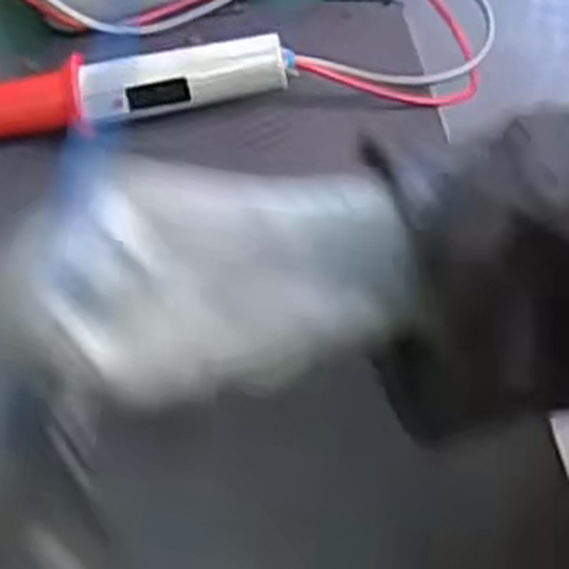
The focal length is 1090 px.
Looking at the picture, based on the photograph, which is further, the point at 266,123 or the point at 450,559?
the point at 266,123

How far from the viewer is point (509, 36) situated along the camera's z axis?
1.608 meters

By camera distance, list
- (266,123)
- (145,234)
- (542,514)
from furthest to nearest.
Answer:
(266,123)
(542,514)
(145,234)

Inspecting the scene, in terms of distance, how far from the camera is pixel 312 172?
58.2cm

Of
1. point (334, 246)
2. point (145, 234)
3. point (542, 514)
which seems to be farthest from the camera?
point (542, 514)

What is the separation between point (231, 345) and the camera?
28.3 centimetres

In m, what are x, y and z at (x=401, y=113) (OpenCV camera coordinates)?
(0.062, -0.092, 0.576)

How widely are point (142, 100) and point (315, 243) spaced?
0.858 ft

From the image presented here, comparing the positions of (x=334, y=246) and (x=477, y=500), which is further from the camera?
(x=477, y=500)

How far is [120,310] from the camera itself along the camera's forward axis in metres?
0.271

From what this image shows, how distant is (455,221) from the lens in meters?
0.336

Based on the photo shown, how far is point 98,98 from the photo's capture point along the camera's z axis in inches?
21.36

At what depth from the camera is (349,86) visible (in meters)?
0.565

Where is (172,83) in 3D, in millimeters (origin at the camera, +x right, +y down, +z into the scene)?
(-57, -102, 544)

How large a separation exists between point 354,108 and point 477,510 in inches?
9.02

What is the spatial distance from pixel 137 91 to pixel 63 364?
0.314m

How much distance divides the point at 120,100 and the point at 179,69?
34 millimetres

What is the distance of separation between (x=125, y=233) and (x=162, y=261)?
0.040 feet

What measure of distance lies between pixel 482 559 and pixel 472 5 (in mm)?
326

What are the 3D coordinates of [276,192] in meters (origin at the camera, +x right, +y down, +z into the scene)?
(-0.002, -0.027, 0.321)

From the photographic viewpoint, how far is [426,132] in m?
0.583

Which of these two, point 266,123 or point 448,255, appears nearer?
point 448,255

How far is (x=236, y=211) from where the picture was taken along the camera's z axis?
0.995 ft
